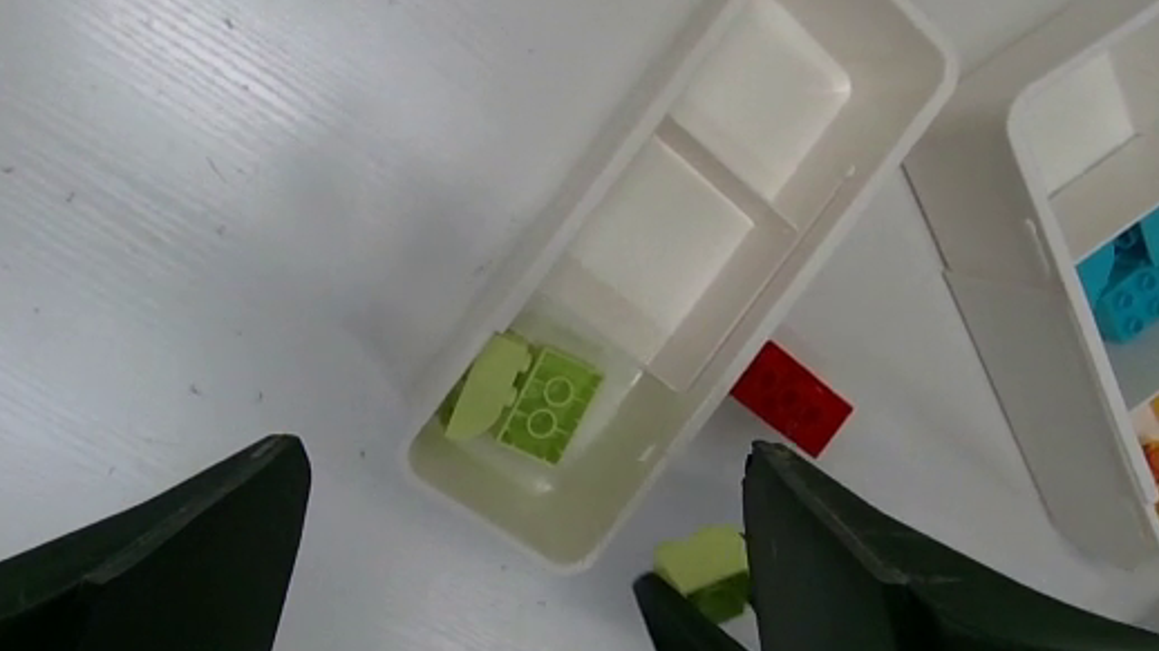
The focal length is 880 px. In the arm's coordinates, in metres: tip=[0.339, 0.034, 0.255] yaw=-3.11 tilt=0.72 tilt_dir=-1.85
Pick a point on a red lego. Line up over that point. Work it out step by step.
Red lego: pixel (777, 388)
Where the gripper would land: (388, 291)
Gap right in the picture ≈ 0.179 m
Gap up in the picture ≈ -0.048 m
Picture right, in the arm's axes = (cos(yaw), sin(yaw)) = (cos(-3.11), sin(-3.11)) = (-1.000, -0.032)
Picture up, in the arm's axes = (-sin(yaw), cos(yaw)) = (0.032, -1.000)
Move = gap right · picture right + gap up · picture up = 0.179 · (-1.000, -0.032) + (-0.048) · (0.032, -1.000) = (-0.181, 0.042) m
Target = tip + move = (0.339, 0.034) + (-0.181, 0.042) = (0.158, 0.076) m
Length of the move = √((-0.181)² + 0.042²) = 0.186 m
Lined up already (within 0.02 m)? 0.186 ≥ 0.02, so no
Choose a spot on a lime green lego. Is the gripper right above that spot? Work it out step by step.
Lime green lego: pixel (558, 392)
Where the gripper would land: (388, 291)
Gap right in the picture ≈ 0.071 m
Gap up in the picture ≈ -0.043 m
Picture right, in the arm's axes = (cos(yaw), sin(yaw)) = (cos(-3.11), sin(-3.11)) = (-1.000, -0.032)
Picture up, in the arm's axes = (-sin(yaw), cos(yaw)) = (0.032, -1.000)
Move = gap right · picture right + gap up · picture up = 0.071 · (-1.000, -0.032) + (-0.043) · (0.032, -1.000) = (-0.072, 0.041) m
Target = tip + move = (0.339, 0.034) + (-0.072, 0.041) = (0.267, 0.075) m
Length of the move = √((-0.072)² + 0.041²) = 0.083 m
Lined up (within 0.02 m)? 0.083 ≥ 0.02, so no
